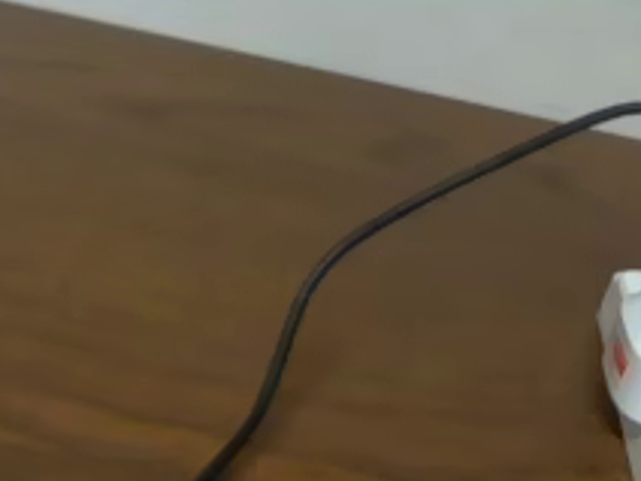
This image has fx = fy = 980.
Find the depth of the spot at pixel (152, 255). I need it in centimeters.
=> 42.9 cm.
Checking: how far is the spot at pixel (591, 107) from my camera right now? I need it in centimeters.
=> 61.6 cm.
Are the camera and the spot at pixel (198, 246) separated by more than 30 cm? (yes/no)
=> Yes.
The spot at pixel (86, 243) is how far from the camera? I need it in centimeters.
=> 42.8 cm.
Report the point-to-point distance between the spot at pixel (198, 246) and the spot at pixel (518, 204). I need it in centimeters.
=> 17.9 cm.
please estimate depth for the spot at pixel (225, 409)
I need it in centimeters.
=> 35.6 cm.
